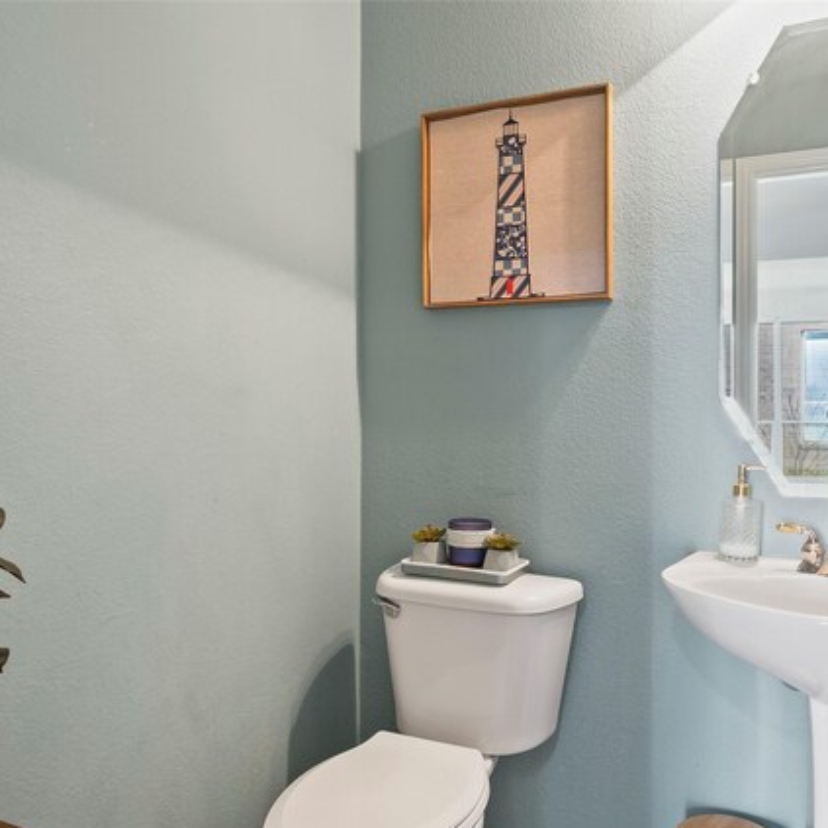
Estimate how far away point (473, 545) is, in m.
1.631
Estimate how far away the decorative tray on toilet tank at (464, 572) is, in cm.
159.6
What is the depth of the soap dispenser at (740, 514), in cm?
148.8
